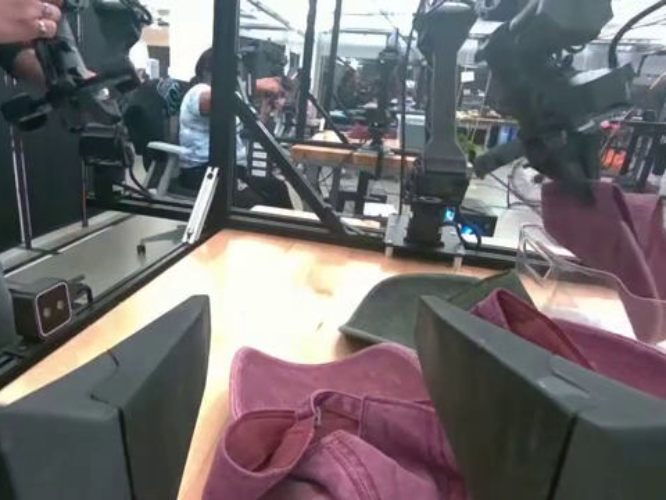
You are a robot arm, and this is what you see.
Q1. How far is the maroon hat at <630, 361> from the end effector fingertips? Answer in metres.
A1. Approximately 0.43 metres.

